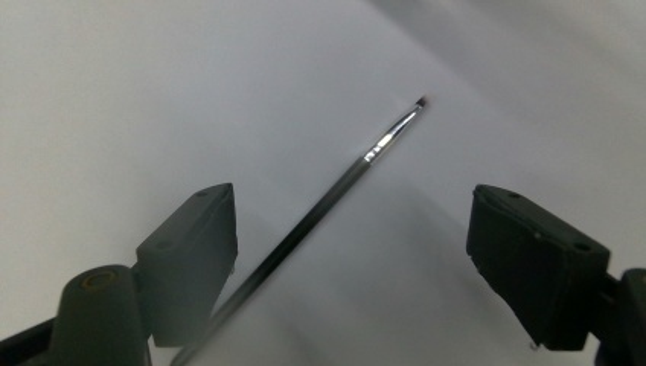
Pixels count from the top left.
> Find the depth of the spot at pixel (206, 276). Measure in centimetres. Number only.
7.6
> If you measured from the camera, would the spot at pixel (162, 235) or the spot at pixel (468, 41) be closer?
spot at pixel (162, 235)
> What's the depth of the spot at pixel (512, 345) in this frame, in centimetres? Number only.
12.6
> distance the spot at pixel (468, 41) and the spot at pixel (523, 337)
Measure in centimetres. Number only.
11.8
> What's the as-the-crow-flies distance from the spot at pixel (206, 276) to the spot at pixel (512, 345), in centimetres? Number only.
11.9
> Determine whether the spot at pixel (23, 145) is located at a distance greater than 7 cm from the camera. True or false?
True
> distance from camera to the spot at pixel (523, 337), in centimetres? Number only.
12.6
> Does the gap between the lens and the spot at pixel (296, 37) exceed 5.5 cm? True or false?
True
